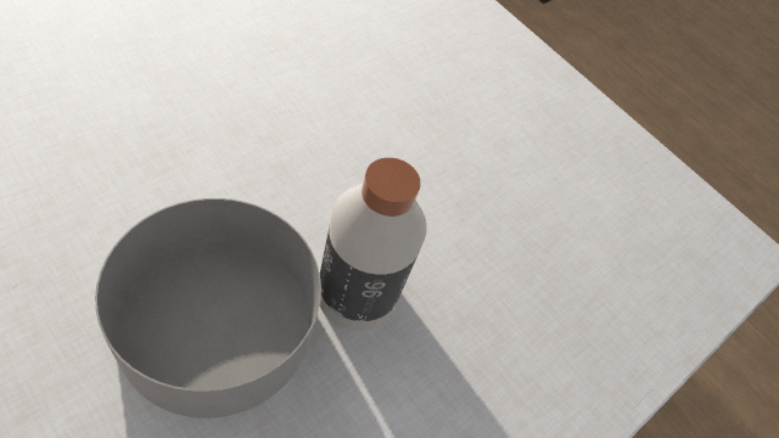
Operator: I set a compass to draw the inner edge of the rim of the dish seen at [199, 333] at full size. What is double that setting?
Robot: About 12.3 cm.
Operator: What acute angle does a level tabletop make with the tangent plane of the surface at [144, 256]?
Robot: About 88°.
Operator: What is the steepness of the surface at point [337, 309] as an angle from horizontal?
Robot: About 90°.
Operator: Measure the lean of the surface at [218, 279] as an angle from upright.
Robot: About 90°.
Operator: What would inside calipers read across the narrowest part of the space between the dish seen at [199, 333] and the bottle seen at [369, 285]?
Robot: About 0.5 cm.
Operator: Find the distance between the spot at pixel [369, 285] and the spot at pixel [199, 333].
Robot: About 11.7 cm.
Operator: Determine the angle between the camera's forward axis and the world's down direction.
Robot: About 37°.
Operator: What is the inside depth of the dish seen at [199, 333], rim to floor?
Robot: About 5.0 cm.
